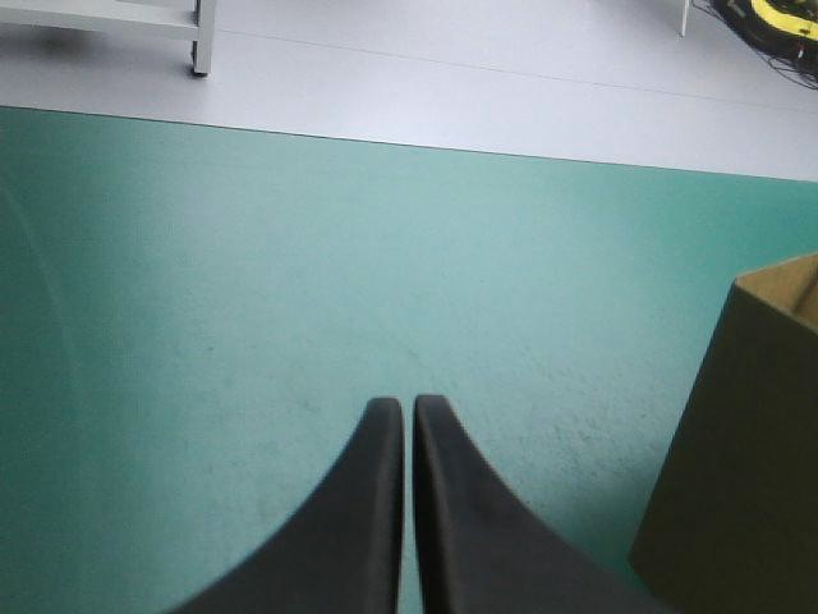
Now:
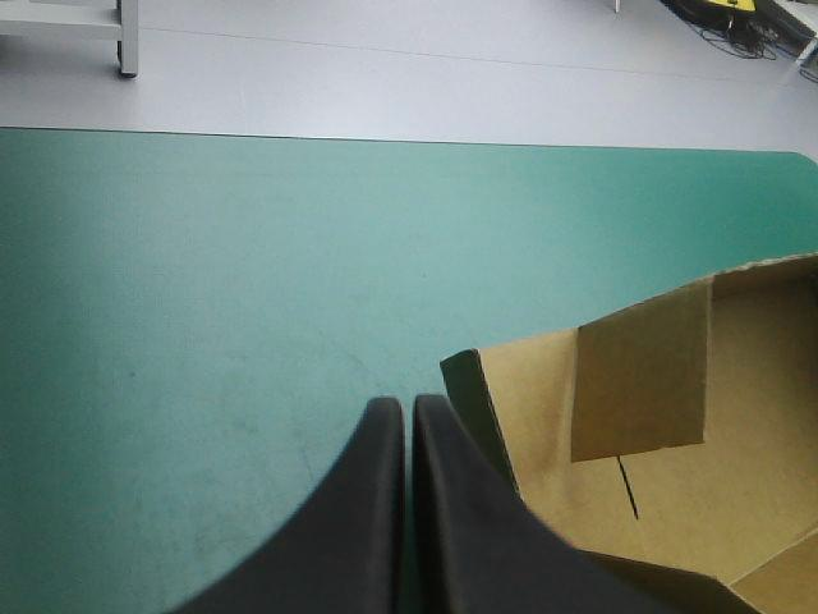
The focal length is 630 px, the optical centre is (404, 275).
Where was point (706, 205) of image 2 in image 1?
[767, 232]
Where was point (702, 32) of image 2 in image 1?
[770, 61]
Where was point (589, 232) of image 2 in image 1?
[646, 250]
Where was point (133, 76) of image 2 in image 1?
[205, 75]
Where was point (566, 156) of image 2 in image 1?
[627, 175]
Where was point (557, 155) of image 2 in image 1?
[618, 173]
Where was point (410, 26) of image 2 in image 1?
[473, 40]
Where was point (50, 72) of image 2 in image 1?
[128, 67]
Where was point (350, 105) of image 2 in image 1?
[409, 114]
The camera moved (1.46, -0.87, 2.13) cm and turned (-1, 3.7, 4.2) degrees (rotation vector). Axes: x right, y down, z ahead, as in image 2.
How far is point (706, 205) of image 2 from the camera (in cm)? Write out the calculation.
Same point in image 1: (767, 232)
Lens distortion: small
With the camera's turn undone = (767, 232) rotated by (1, -3.7, -4.2) degrees = (711, 198)
Shift in y = 198 − 205 = -7 px, too small to triangulate
Estimated depth ≈ 74.0 cm
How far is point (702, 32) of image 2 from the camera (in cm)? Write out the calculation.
Same point in image 1: (770, 61)
Lens distortion: small
With the camera's turn undone = (770, 61) rotated by (1, -3.7, -4.2) degrees = (703, 32)
Shift in x = 703 − 702 = 1 px, too small to triangulate
Estimated depth ≈ 334.8 cm
